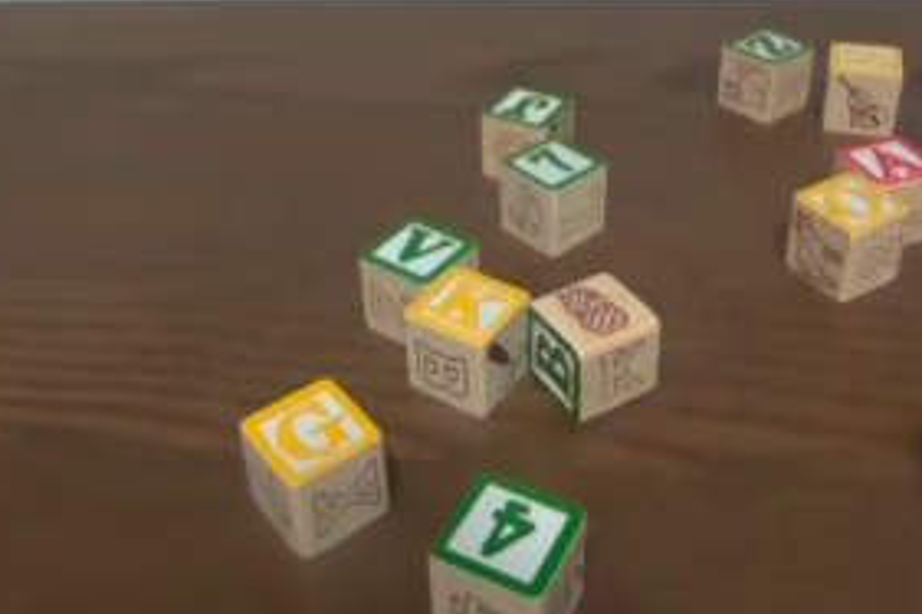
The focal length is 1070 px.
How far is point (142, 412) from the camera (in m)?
0.344
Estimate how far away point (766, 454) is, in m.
0.317
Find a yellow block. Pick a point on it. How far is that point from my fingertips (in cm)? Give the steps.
Where the fingertips would meet: at (426, 536), depth ≈ 9.5 cm
Yellow block: at (310, 431), depth ≈ 29.2 cm
Forward = object depth - fingertip depth = 29.2 - 9.5 = 19.7 cm
Right of the fingertips ≈ -3.4 cm
Down from the fingertips ≈ 4.1 cm
Straight-line distance = sqrt(forward^2 + right^2 + down^2) = sqrt(19.7^2 + (-3.4)^2 + 4.1^2) = 20.4 cm
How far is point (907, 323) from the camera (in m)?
0.363
